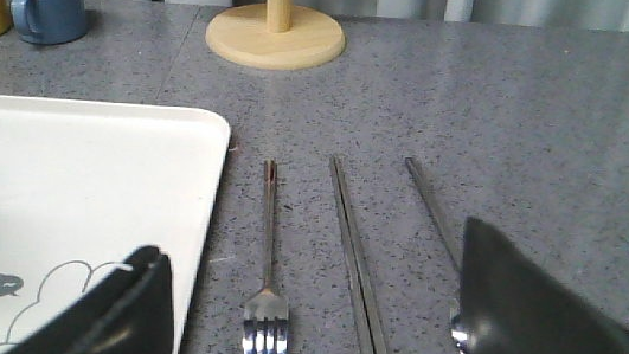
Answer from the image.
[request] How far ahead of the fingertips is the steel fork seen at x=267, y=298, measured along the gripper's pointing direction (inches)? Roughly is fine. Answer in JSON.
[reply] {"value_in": 7}
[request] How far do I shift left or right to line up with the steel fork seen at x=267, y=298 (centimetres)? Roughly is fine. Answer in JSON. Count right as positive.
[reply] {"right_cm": -3}
